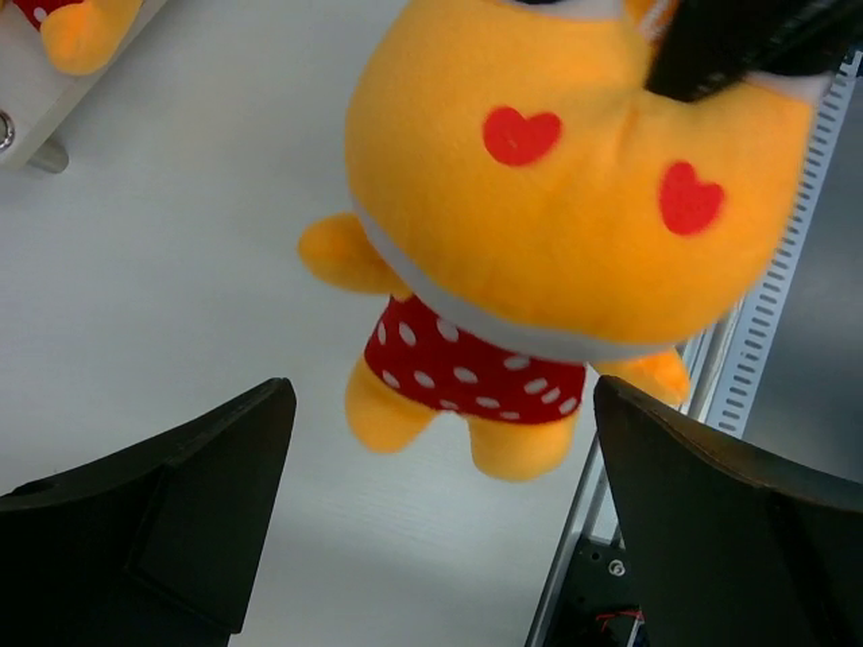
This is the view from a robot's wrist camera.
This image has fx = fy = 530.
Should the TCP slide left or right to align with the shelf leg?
left

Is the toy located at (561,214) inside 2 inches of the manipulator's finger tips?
no

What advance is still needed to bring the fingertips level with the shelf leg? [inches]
9.9 inches

